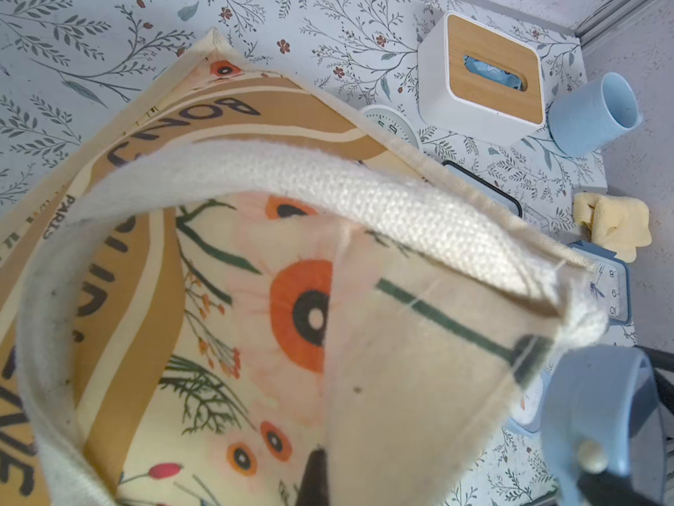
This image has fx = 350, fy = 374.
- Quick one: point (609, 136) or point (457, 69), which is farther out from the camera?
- Probably point (609, 136).
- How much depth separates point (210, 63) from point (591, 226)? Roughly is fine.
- 20 cm farther.
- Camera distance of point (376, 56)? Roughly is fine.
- Roughly 48 cm.
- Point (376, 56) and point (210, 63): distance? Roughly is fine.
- Somewhere around 22 cm.
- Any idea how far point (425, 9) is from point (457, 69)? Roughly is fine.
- It's about 15 cm.
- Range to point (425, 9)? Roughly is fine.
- Its depth is about 53 cm.
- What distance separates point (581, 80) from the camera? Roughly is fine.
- Estimated at 66 cm.
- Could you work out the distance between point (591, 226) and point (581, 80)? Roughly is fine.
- That's roughly 27 cm.
